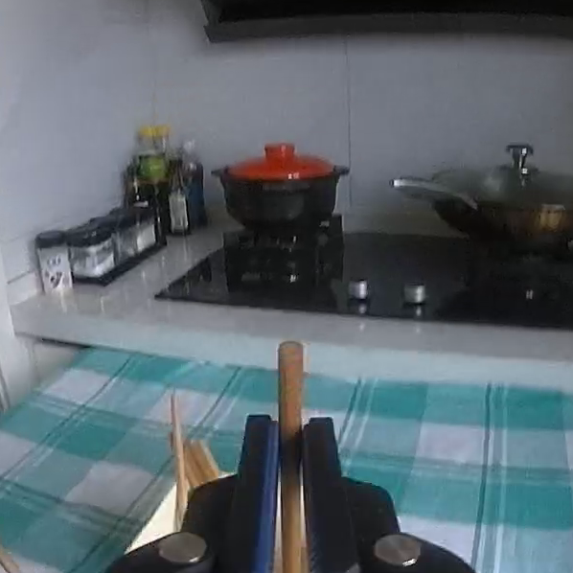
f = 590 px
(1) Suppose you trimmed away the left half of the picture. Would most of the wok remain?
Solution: Yes
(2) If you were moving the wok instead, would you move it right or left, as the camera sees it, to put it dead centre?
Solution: Left
